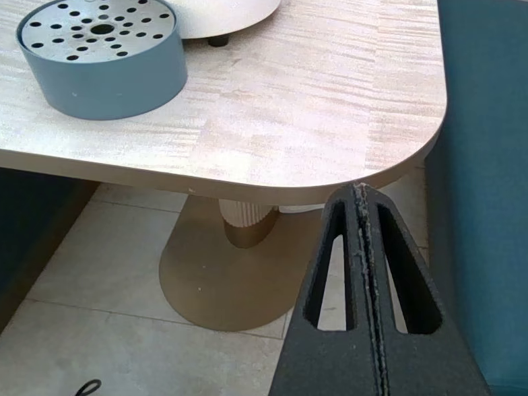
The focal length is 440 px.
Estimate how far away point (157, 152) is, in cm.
35.1
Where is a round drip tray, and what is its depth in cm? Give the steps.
Location: (98, 40)
Opposite edges: (31, 69), (180, 40)
Size in pixels = √((180 − 31)² + (69 − 40)²) = 152 px
True size ≈ 11.8 cm
Distance = focal length × true size / size in pixels = 440 × 11.8 / 152 = 34.2 cm
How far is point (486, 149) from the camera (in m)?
0.751
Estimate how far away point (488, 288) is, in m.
0.575
